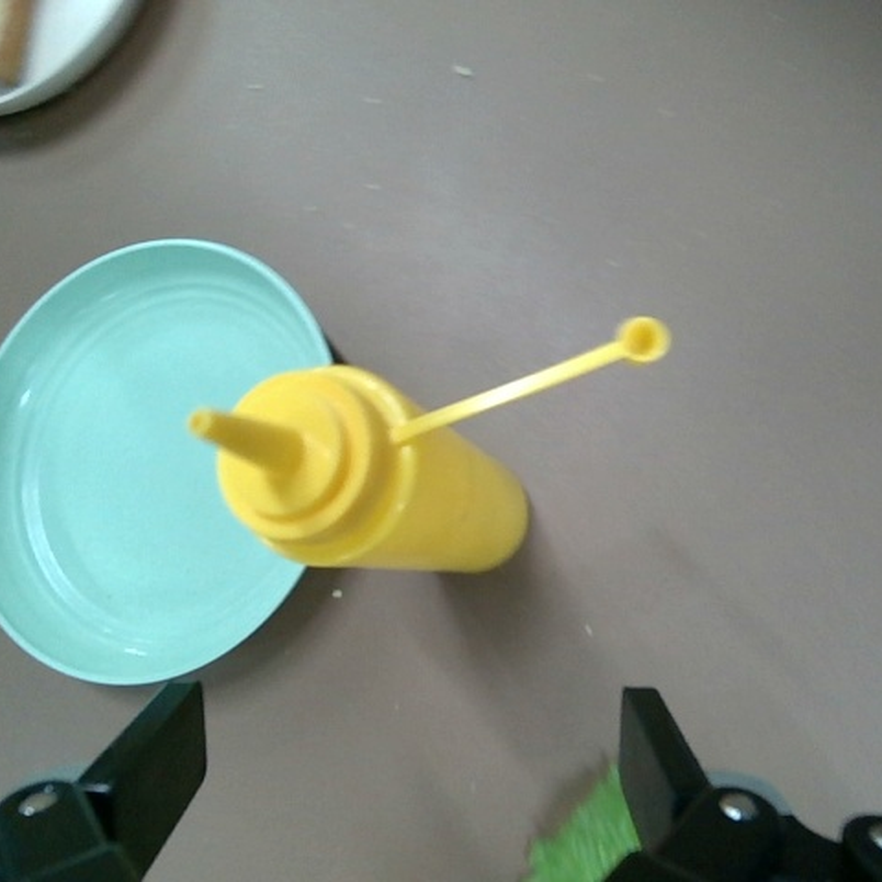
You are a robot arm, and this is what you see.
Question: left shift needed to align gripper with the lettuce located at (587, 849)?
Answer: nope

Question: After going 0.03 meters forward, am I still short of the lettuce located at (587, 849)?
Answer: yep

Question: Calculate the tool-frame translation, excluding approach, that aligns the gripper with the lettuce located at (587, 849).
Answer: right 0.054 meters and down 0.091 meters

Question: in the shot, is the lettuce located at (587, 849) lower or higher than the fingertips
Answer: lower

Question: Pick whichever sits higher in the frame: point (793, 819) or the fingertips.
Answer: the fingertips

